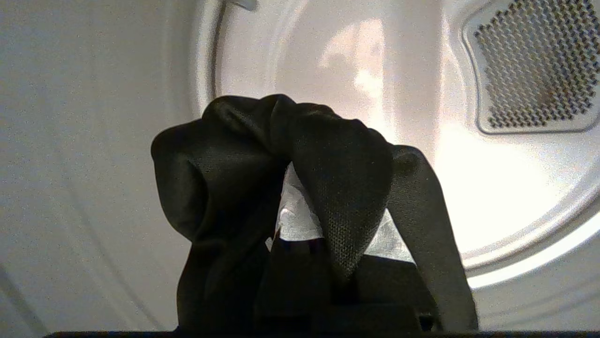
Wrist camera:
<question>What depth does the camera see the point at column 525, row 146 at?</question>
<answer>Roughly 15.1 inches from the viewpoint.</answer>
